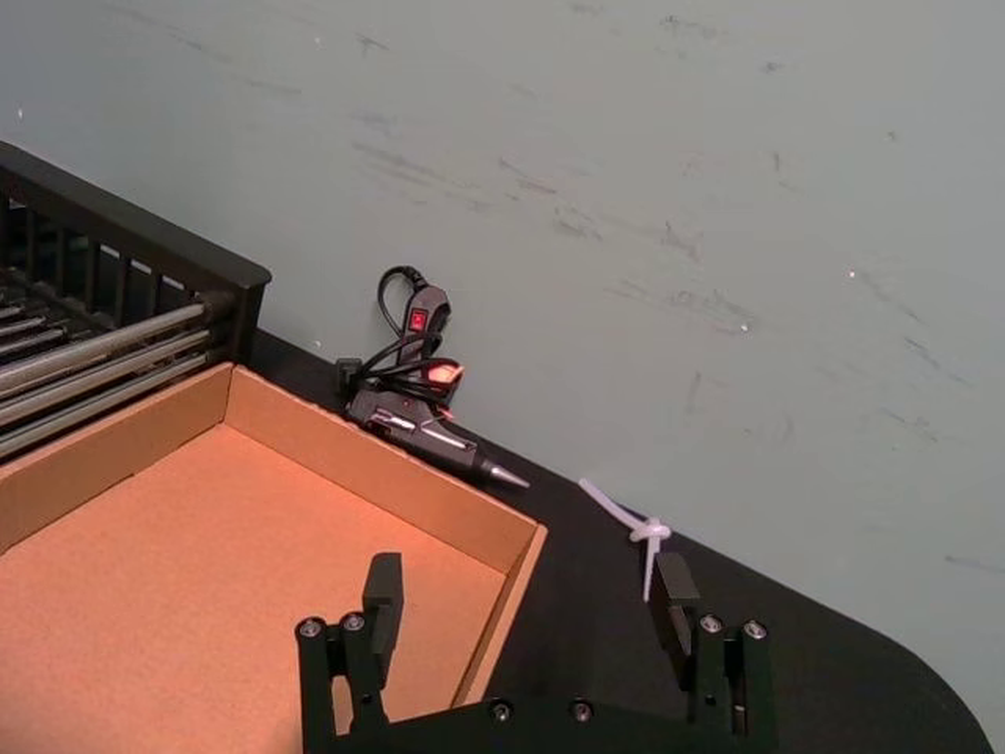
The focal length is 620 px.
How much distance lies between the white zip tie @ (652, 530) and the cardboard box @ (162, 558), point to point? Roughly 27.2cm
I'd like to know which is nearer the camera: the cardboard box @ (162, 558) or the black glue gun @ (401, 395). The cardboard box
